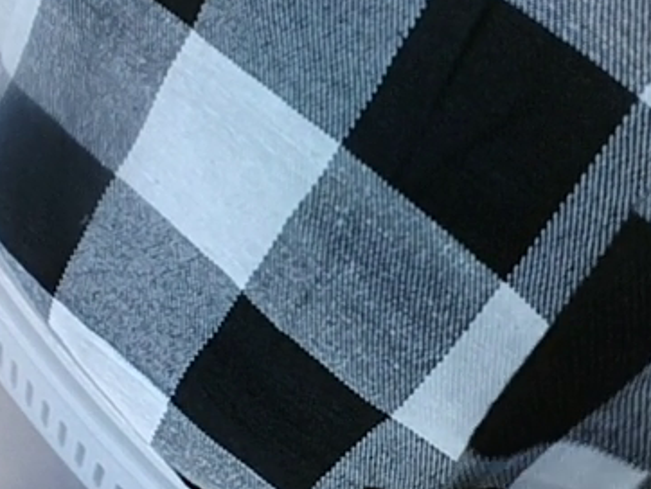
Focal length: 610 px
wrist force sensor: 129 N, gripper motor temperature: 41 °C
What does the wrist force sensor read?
129 N

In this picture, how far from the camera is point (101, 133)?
Close to 13.5 cm.

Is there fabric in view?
Yes, there is.

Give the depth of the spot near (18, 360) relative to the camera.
Maybe 22.4 cm.

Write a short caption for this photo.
Close-up of black, white and grey checked fabric beside a slotted white plastic edge.

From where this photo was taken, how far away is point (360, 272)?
Somewhere near 11.5 cm.

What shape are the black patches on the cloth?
roughly square

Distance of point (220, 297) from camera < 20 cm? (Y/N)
Y

